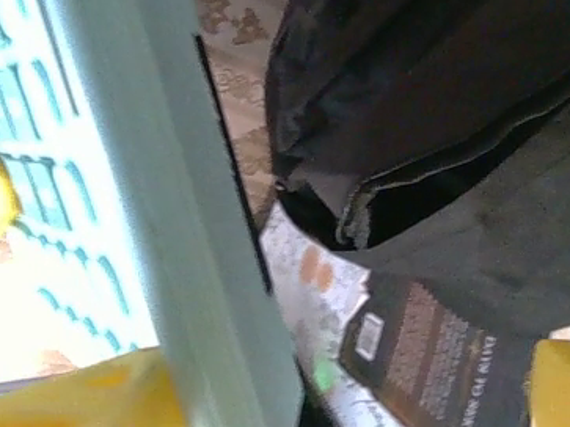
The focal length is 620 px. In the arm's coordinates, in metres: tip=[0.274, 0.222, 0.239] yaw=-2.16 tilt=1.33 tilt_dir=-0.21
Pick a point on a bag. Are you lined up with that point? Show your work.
Bag: pixel (517, 66)
Going straight down, the gripper lands at: (361, 371)
Gap right in the image ≈ -0.032 m, ignoring height (the point only appears right of the landing spot because of the viewpoint)
Gap up in the image ≈ 0.151 m
Image right, in the arm's axes = (cos(yaw), sin(yaw)) = (cos(-2.16), sin(-2.16)) = (-0.556, -0.831)
Image up, in the arm's axes = (-sin(yaw), cos(yaw)) = (0.831, -0.556)
Move = gap right × image right + gap up × image up = -0.032 × (-0.556, -0.831) + 0.151 × (0.831, -0.556) = (0.143, -0.057) m
New position = tip + move = (0.274, 0.222) + (0.143, -0.057) = (0.417, 0.165) m
Length of the move = √(0.143² + (-0.057)²) = 0.154 m
Lined up (within 0.02 m)? 0.154 ≥ 0.02, so no
